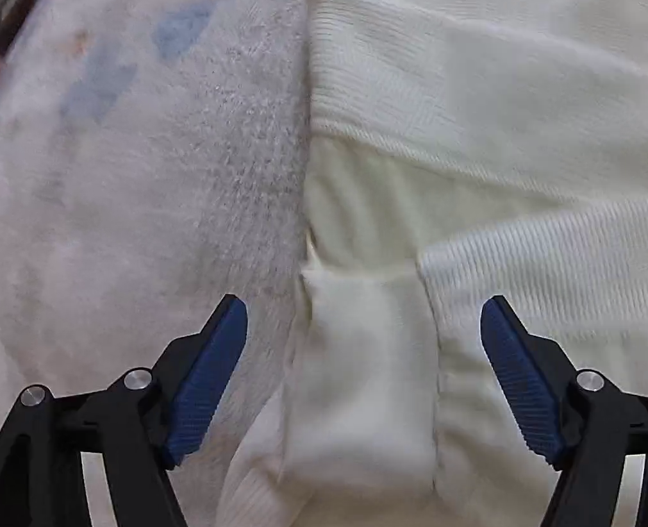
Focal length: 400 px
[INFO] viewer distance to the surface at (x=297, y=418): 6.6 inches.
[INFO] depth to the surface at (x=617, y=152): 5.3 inches.
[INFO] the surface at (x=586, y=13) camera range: 5.7 inches.
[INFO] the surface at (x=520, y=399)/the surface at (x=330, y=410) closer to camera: The surface at (x=520, y=399).
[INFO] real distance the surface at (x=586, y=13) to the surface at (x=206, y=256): 9.9 inches.
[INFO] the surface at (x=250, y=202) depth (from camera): 8.3 inches.
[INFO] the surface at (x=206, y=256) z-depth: 8.6 inches.
